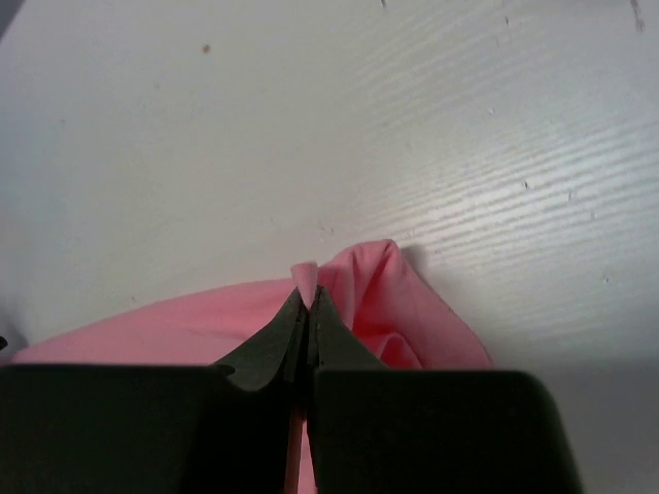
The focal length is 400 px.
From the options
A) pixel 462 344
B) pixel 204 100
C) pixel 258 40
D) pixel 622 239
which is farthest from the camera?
pixel 204 100

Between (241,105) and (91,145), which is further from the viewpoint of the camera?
(91,145)

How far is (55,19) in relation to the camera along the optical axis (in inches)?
15.39

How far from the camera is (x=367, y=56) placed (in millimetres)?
192

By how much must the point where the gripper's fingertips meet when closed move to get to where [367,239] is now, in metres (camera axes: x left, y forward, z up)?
(-0.024, 0.042, 0.023)

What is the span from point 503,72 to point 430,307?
9.8cm

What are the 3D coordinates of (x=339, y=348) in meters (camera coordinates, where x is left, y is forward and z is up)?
(-0.002, 0.089, -0.021)

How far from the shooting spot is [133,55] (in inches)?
12.17

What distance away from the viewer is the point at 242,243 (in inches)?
9.42

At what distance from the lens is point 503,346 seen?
6.15 inches

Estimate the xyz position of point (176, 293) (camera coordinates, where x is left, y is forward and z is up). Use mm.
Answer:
(105, 275, -28)

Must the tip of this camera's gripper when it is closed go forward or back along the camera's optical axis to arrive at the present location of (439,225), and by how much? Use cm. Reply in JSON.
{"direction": "forward", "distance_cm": 2.2}

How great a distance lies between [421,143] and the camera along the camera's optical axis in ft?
0.578

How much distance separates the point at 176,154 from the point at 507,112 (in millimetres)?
213

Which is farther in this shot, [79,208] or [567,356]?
[79,208]

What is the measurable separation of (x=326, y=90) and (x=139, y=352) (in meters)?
0.227

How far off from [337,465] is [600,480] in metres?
0.156

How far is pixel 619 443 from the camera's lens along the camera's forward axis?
135 mm

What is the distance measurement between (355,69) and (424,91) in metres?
0.040

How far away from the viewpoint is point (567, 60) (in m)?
0.145

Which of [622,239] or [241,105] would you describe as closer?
[622,239]

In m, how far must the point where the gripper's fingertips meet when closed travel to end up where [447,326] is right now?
0.060

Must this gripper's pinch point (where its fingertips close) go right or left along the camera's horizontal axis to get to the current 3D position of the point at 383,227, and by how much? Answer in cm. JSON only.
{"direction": "right", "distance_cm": 3.1}

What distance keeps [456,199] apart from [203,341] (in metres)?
0.181

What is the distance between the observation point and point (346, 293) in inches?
7.10

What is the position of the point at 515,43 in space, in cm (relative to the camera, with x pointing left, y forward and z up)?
(-7.2, 15.5, 8.1)

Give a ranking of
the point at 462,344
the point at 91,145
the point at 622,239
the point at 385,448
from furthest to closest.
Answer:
the point at 91,145
the point at 462,344
the point at 622,239
the point at 385,448
